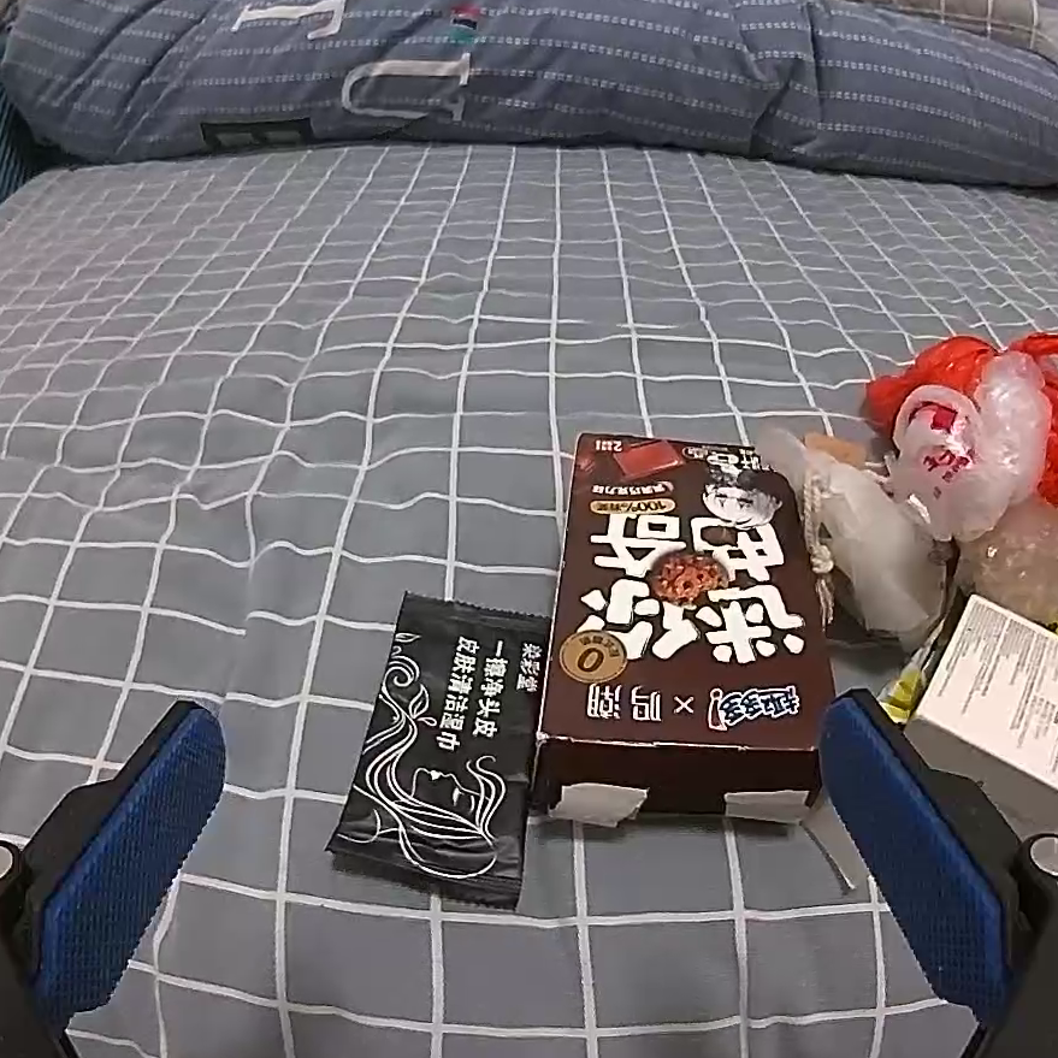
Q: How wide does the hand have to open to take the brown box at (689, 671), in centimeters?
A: Maybe 9.0 centimeters.
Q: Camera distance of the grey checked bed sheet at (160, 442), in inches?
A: About 14.9 inches from the camera.
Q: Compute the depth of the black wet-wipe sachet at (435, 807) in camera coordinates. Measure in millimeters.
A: 224 millimeters or so.
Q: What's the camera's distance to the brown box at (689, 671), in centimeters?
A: Roughly 21.9 centimeters from the viewpoint.
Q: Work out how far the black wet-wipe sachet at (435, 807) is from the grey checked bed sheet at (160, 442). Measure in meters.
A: 0.267 meters or so.
